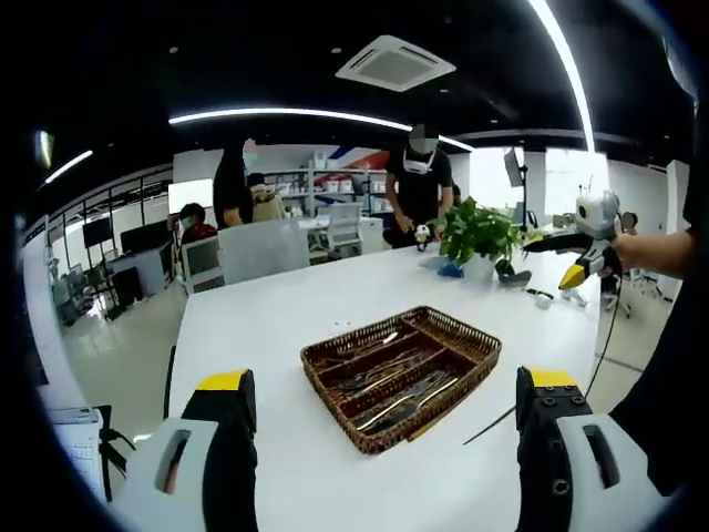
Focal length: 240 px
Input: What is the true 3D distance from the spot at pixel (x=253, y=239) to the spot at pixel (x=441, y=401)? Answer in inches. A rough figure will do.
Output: That's roughly 43 in.
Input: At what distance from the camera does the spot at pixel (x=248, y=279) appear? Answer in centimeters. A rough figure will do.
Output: Looks like 101 cm.
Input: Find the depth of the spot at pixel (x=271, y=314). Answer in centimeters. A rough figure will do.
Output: The spot at pixel (x=271, y=314) sits about 69 cm away.
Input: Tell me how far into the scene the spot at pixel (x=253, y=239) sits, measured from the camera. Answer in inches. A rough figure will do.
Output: Estimated at 41 in.
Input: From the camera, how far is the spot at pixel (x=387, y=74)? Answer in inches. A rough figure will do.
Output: Somewhere near 72 in.
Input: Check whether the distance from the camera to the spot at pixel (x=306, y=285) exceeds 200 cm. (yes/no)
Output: no
